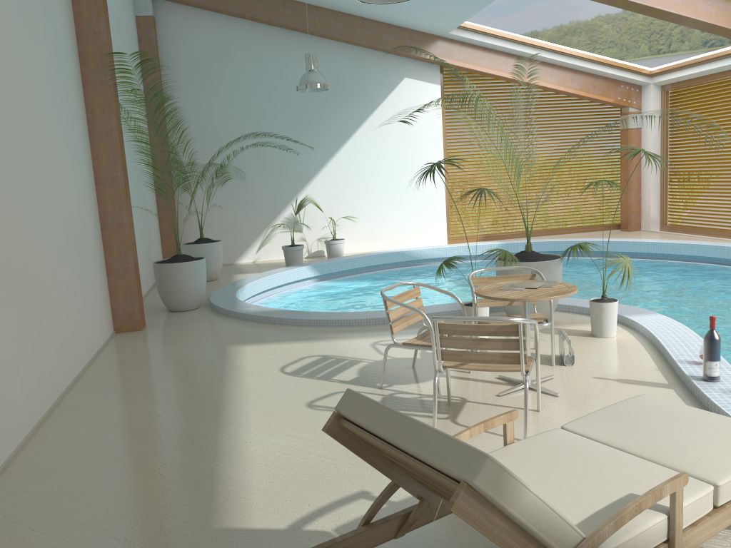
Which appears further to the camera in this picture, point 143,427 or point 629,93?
point 629,93

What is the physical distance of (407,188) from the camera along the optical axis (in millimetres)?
12957

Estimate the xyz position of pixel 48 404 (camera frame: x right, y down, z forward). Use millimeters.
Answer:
(-2335, 966, 4669)

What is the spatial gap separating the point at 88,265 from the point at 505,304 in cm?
402

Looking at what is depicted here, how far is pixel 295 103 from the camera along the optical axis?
40.3 ft

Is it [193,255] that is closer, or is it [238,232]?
[193,255]

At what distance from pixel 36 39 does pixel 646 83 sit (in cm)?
1178

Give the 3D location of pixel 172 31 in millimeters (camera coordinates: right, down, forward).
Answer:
(-3562, -4470, 11676)

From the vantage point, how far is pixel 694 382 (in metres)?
4.19

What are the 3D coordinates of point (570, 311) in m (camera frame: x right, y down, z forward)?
(2.18, 0.40, 6.71)

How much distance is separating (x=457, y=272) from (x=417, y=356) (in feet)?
20.0

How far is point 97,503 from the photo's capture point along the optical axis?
10.7 feet

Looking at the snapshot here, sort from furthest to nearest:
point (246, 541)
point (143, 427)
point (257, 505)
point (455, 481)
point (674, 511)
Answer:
point (143, 427) > point (257, 505) > point (246, 541) > point (674, 511) > point (455, 481)

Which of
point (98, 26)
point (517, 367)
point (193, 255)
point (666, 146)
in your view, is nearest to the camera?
point (517, 367)

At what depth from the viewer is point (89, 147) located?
675 centimetres

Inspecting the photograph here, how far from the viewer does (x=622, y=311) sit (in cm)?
628

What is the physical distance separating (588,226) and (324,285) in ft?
21.7

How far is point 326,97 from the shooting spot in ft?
40.6

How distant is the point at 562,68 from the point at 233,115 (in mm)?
6676

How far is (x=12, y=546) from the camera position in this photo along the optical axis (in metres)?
2.90

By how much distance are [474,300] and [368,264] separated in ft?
23.1

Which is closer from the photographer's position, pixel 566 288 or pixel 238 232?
pixel 566 288

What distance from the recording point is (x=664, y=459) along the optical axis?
2420mm
